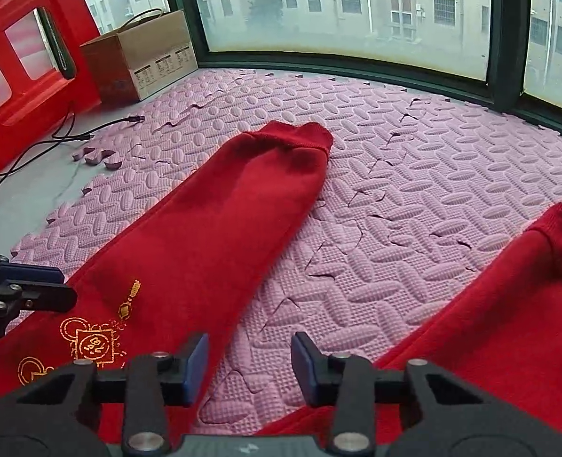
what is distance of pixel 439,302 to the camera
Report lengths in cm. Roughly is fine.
20 centimetres
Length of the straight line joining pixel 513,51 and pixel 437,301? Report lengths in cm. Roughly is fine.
39 centimetres
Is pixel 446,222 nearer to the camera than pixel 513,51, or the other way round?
Pixel 446,222
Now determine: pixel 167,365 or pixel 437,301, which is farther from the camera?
Pixel 437,301
